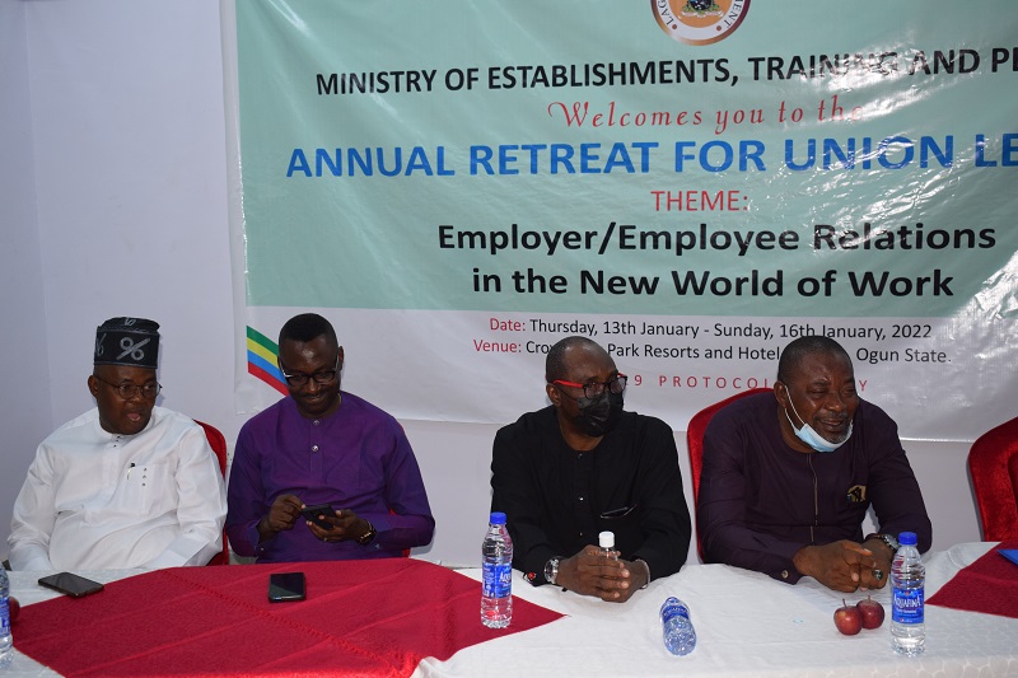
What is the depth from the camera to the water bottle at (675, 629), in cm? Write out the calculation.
Edges: (671, 596), (683, 656)
Real span parallel to the image plane ≈ 12.3 cm
Apparent span = √((683 - 671)² + (656 - 596)²) = 61 px
Focal length ≈ 1220 px
Depth = focal length × real span / apparent span = 1220 × 12.3 / 61 = 246.0 cm
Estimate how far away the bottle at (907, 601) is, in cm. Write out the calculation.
Edges: (909, 531), (908, 656)
Real span parallel to the image plane ≈ 23.7 cm
Apparent span = √((909 - 908)² + (656 - 531)²) = 125 px
Depth = focal length × real span / apparent span = 1220 × 23.7 / 125 = 231.3 cm
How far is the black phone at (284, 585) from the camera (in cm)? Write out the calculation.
Edges: (267, 587), (306, 587)
Real span parallel to the image plane ≈ 8.5 cm
Apparent span = 306 - 267 = 39 px
Depth = focal length × real span / apparent span = 1220 × 8.5 / 39 = 265.9 cm
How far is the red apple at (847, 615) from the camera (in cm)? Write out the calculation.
Edges: (845, 599), (845, 636)
Real span parallel to the image plane ≈ 7.3 cm
Apparent span = 636 - 599 = 37 px
Depth = focal length × real span / apparent span = 1220 × 7.3 / 37 = 240.7 cm
